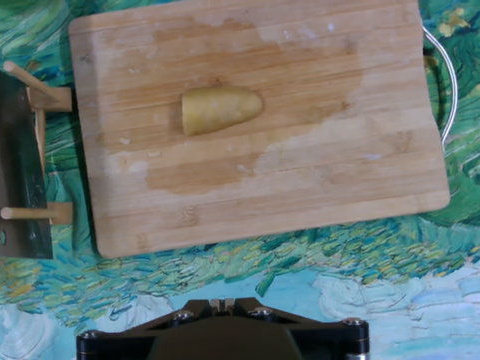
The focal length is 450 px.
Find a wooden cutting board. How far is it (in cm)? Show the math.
Pixel: (333, 161)
Edges: (83, 138), (426, 88)
Apparent size = √((426 - 83)² + (138 - 88)²) = 347 px
Physical size ≈ 32.9 cm
Depth = focal length × physical size / apparent size = 450 × 32.9 / 347 = 42.7 cm
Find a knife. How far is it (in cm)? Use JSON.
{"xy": [19, 238], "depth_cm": 38.0}
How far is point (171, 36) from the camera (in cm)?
43.7
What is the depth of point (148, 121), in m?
0.434
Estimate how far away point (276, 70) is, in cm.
43.1
